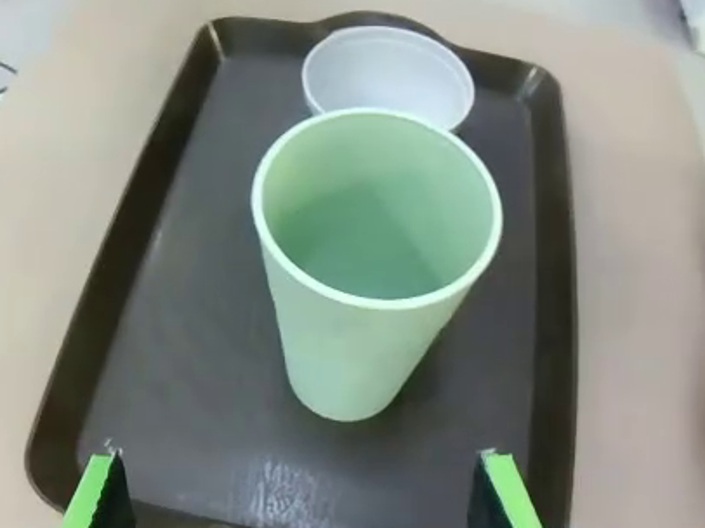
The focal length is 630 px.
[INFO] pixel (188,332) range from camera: 36 cm
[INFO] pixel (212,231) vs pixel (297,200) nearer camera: pixel (297,200)
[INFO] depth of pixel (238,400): 34 cm
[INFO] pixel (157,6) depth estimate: 53 cm
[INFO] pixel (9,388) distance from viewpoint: 34 cm
